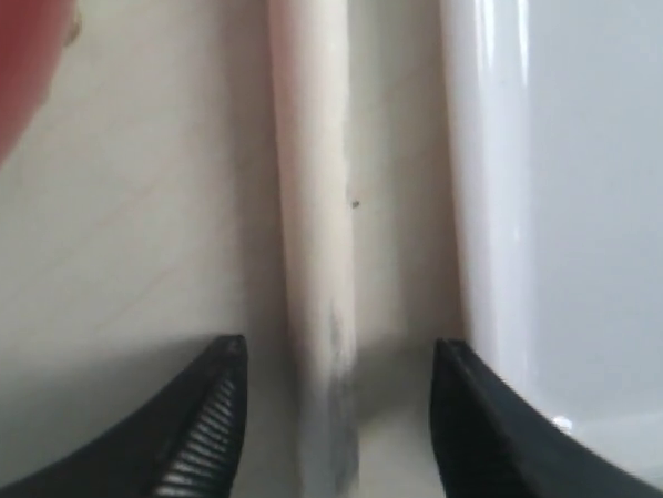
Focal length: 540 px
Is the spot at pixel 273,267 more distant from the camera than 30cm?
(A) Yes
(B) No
B
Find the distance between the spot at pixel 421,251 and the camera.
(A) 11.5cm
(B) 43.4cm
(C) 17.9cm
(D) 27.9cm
A
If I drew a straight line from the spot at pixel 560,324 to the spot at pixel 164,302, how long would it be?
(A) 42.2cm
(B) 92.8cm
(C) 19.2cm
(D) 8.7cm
D
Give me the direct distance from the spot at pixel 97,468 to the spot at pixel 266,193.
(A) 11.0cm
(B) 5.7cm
B
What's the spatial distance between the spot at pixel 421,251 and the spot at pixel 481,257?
1.3cm.
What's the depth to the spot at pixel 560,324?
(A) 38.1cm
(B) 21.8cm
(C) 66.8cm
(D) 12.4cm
D
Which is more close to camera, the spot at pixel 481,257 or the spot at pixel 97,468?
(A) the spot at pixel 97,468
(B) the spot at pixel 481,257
A
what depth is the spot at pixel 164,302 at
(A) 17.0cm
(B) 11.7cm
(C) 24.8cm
B
